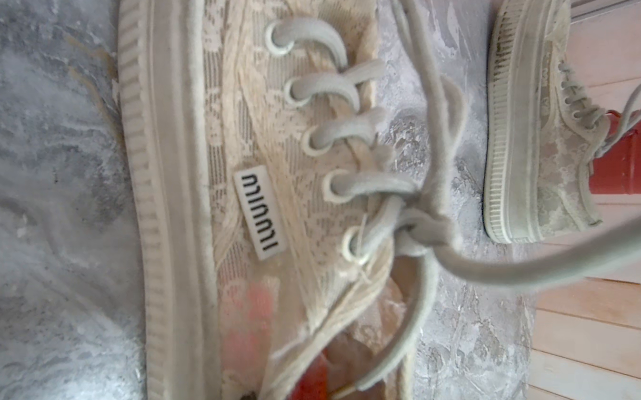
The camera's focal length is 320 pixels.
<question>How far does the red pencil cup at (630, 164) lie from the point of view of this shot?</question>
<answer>42.2 cm</answer>
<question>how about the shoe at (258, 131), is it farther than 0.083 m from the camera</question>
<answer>yep</answer>
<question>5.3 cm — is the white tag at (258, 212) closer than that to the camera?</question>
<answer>nope</answer>
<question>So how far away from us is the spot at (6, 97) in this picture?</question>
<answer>8.2 cm</answer>
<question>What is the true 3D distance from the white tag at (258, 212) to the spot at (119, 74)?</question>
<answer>6.7 cm</answer>
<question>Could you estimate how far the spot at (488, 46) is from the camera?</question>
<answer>37.5 cm</answer>
